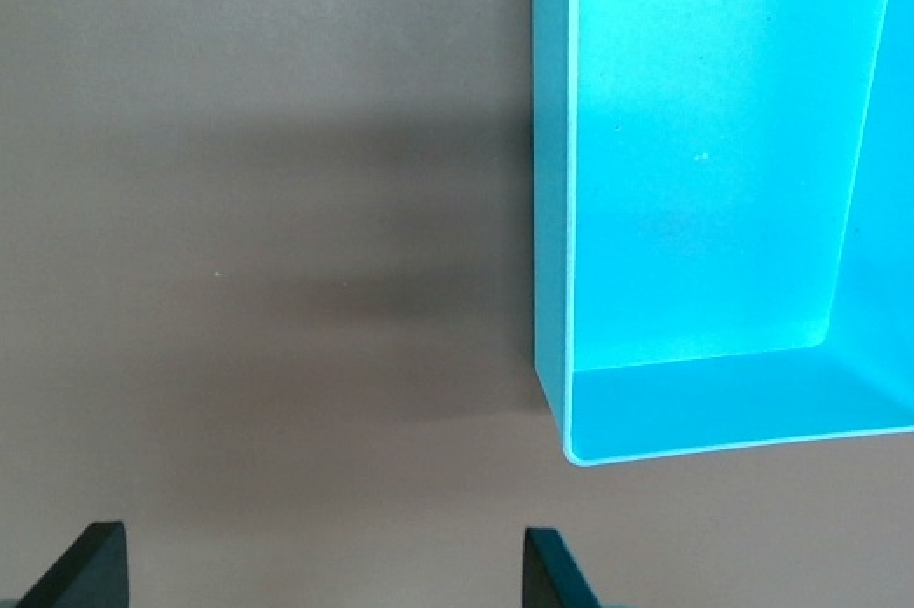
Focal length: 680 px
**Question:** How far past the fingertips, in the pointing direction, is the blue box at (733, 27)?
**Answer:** approx. 28.1 centimeters

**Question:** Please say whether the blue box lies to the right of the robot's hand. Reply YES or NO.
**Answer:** YES

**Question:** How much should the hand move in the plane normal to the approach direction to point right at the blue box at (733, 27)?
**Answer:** right: 23.9 centimeters / up: 20.0 centimeters

